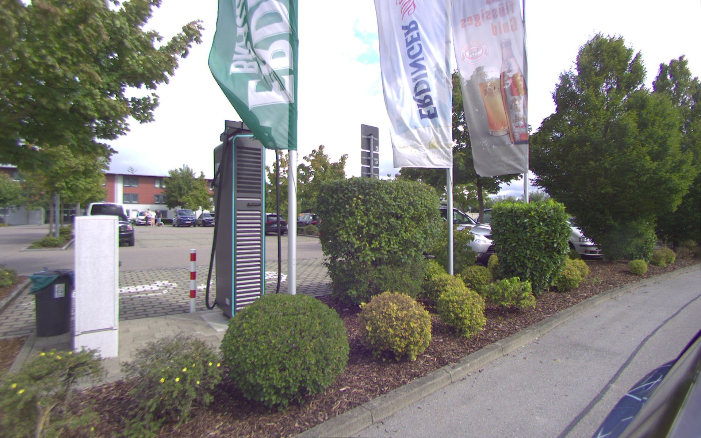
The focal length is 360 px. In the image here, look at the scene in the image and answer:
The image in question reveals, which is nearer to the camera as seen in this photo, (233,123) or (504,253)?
(233,123)

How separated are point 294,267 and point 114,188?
66755mm

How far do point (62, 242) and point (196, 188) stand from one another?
3529cm

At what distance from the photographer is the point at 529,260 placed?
578 cm

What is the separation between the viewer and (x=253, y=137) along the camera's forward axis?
13.9 feet

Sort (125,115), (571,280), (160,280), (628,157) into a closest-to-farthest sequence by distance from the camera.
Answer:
(571,280) → (125,115) → (160,280) → (628,157)

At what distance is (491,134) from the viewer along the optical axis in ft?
26.1

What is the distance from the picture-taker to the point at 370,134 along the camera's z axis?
6.12 meters

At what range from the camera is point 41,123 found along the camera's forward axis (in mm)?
6866

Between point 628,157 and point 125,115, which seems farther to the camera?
point 628,157

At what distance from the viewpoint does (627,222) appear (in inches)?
363

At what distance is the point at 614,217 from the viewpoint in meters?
8.97

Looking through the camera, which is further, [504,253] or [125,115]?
[125,115]

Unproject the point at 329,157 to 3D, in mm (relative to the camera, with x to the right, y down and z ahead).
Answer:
(-1011, -3372, 22275)

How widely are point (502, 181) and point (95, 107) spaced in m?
11.4

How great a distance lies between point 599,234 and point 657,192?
1607mm

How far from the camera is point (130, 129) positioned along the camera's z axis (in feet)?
26.9

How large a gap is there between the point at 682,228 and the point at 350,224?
14304mm

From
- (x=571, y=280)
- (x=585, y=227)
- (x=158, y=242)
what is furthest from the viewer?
(x=158, y=242)

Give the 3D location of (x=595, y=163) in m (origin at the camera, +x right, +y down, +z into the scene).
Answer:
(5.91, -1.17, 8.58)

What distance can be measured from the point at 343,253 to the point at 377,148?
7.72 ft

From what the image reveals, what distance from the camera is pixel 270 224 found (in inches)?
171

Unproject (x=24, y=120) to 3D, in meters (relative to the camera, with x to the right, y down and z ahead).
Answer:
(-6.38, -1.81, 7.21)
